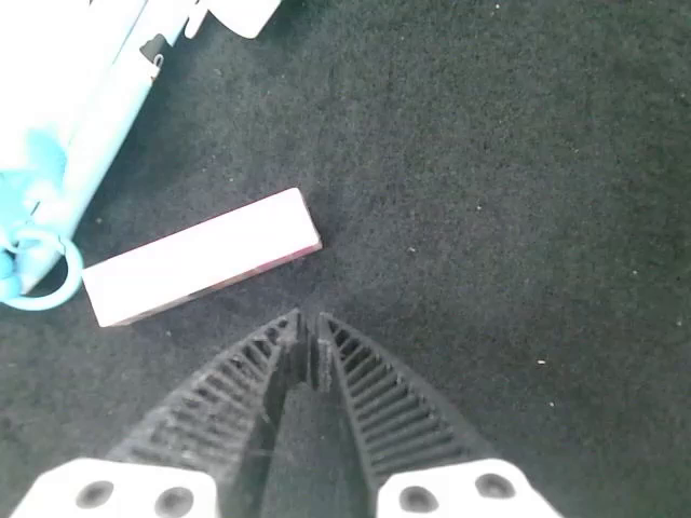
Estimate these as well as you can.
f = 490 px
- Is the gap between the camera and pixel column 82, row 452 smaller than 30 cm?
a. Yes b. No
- a
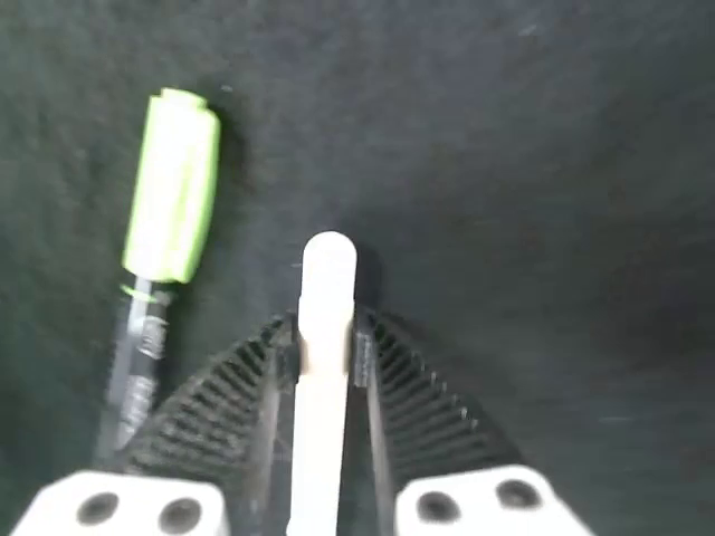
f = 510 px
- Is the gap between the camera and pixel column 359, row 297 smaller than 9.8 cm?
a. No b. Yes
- a
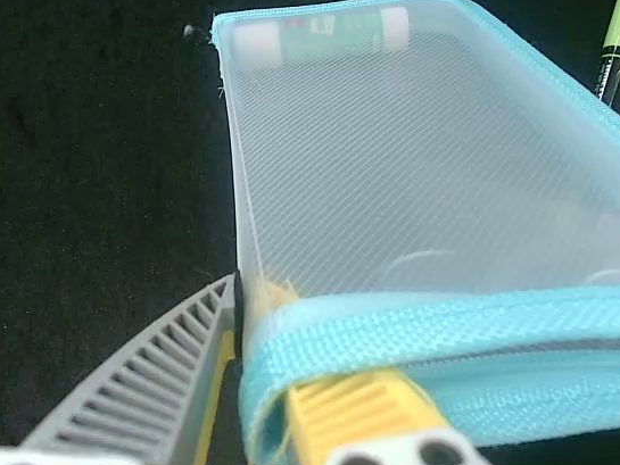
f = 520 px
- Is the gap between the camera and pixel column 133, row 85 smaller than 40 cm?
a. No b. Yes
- b
